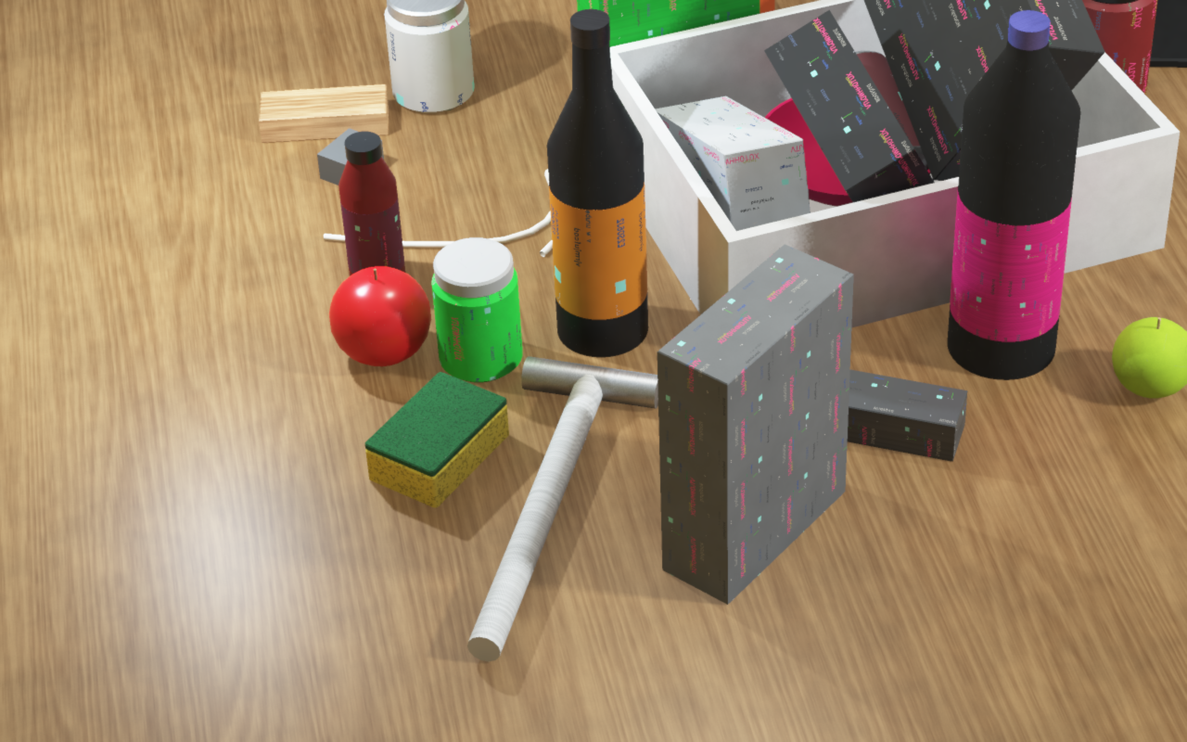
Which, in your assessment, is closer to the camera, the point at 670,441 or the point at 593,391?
the point at 670,441

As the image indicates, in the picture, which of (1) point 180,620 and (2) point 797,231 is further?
(2) point 797,231

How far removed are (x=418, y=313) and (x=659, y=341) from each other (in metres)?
0.203

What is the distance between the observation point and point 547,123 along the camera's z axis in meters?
2.363

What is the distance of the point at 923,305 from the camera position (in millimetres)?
2133

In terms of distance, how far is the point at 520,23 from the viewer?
2.495m

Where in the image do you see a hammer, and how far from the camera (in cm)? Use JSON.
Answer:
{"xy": [551, 480], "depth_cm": 195.3}

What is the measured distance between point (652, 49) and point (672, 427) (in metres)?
0.539

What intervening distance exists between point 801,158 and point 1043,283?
0.222m

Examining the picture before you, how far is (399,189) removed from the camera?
90.23 inches

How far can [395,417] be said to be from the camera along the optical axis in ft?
6.540

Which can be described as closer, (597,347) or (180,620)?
(180,620)

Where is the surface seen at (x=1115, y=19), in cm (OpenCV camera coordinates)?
(46.2, -31.1, 226.9)

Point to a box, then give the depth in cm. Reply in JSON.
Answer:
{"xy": [754, 421], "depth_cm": 179.7}

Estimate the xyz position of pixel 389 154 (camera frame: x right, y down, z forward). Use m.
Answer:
(-0.186, -0.197, 2.334)

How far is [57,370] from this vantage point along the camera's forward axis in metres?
2.114

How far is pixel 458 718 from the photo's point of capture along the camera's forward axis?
1.804 metres

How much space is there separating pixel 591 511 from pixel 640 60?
47.5 centimetres

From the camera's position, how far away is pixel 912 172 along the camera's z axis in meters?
2.059
